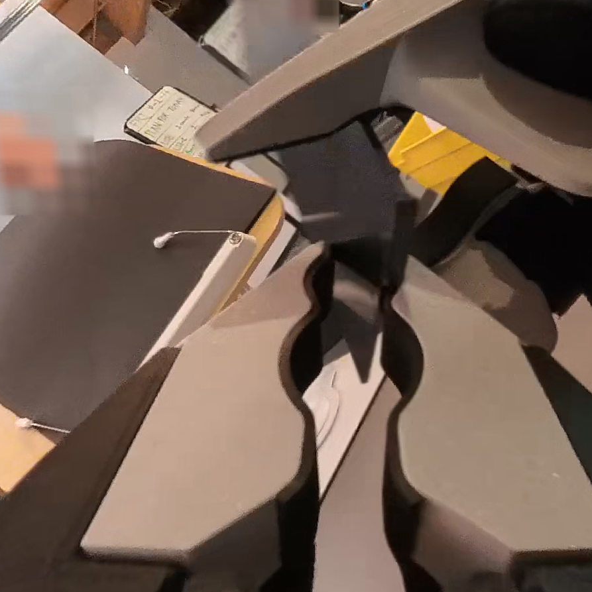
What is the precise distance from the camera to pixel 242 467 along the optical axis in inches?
2.93

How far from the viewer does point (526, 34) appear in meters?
0.096

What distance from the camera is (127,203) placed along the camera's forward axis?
1.870 feet

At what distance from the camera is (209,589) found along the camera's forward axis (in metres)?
0.060

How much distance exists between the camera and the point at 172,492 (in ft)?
0.235

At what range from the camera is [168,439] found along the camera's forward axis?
8.0 centimetres

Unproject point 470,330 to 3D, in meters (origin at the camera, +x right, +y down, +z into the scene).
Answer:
(0.033, 0.006, 0.096)

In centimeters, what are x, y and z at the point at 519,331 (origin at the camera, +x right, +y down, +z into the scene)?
(6.6, 1.0, 14.9)

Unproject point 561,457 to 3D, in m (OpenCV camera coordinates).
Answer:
(0.037, 0.023, 0.070)

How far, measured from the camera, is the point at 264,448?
3.02 inches

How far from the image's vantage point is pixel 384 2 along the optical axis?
10.0 cm

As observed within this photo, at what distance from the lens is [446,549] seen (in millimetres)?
66
